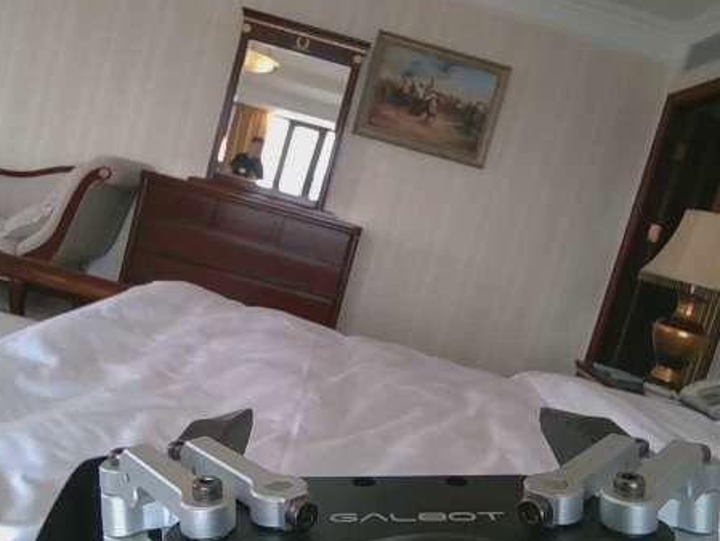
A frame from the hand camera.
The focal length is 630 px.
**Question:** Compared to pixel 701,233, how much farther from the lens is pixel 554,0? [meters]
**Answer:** 1.17 m.

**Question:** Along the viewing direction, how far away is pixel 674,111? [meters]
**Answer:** 3.52 m.

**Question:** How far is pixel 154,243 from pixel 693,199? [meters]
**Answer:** 2.84 m.

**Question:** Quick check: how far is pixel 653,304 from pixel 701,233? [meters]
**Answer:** 1.16 m.

